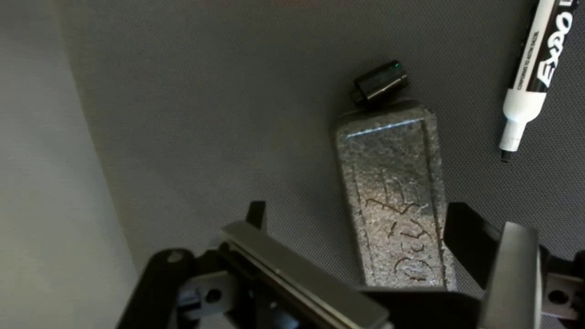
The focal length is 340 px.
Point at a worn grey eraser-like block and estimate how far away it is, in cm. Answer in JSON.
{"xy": [386, 140], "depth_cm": 16.3}
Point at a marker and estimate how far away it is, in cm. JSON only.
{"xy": [551, 24], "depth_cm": 15.5}
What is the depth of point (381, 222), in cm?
17.5
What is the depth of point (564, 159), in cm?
18.7
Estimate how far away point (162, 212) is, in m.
0.220
